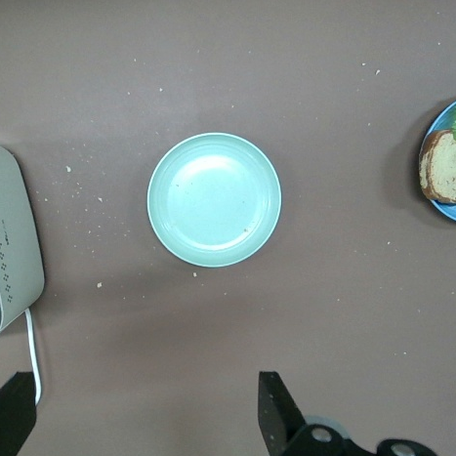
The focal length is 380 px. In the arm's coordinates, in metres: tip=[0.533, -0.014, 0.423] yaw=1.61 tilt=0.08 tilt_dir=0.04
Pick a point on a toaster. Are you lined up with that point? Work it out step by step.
Toaster: pixel (3, 223)
Spot straight below the gripper: (165, 231)
Gap right in the picture ≈ -0.195 m
Gap up in the picture ≈ 0.031 m
Picture right, in the arm's axes = (cos(yaw), sin(yaw)) = (cos(1.61), sin(1.61)) = (-0.039, 0.999)
Picture up, in the arm's axes = (-sin(yaw), cos(yaw)) = (-0.999, -0.039)
Move = gap right × picture right + gap up × picture up = -0.195 × (-0.039, 0.999) + 0.031 × (-0.999, -0.039) = (-0.023, -0.196) m
New position = tip + move = (0.533, -0.014) + (-0.023, -0.196) = (0.510, -0.210) m
Length of the move = √((-0.023)² + (-0.196)²) = 0.197 m
Lined up (within 0.02 m)? 0.197 ≥ 0.02, so no
